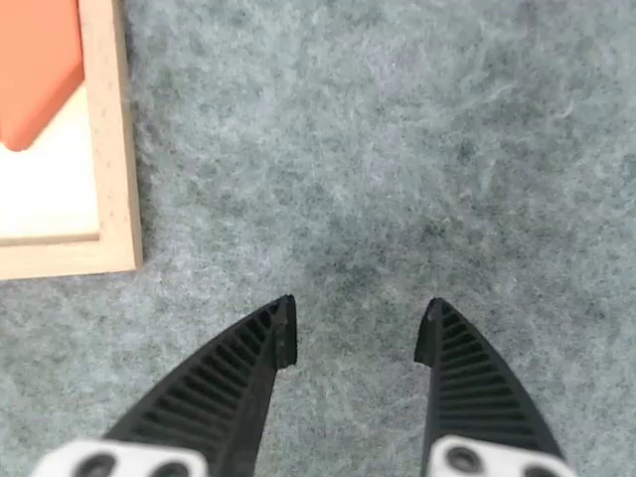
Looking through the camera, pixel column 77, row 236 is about 13.9 cm away.
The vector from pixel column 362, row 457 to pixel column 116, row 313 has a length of 9.3 cm.
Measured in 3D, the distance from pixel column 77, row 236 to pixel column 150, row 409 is 7.8 cm.
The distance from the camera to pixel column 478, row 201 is 15.2 cm.
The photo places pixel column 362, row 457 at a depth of 15.1 cm.
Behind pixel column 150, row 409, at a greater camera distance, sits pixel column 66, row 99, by 5.2 cm.
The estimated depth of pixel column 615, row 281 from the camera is 15.9 cm.
